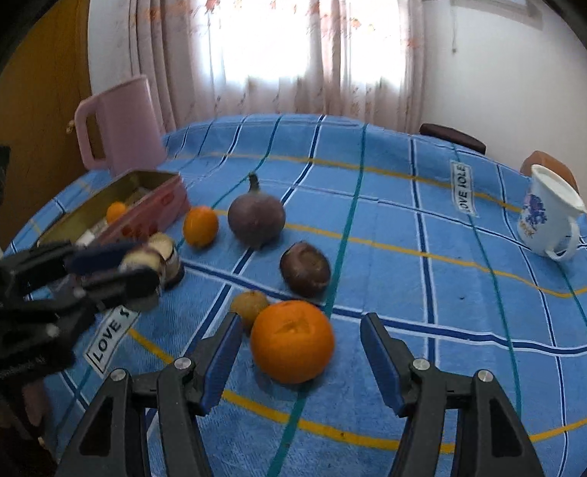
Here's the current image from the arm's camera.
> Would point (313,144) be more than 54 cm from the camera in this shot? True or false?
false
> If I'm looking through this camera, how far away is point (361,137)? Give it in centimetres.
32.8 cm from the camera.
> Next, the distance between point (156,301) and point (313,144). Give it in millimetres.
Close to 318 mm.
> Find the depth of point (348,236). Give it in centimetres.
The depth is 21.4 cm.
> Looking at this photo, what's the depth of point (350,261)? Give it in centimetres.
18.9 cm or so.
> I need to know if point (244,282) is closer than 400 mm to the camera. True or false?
true
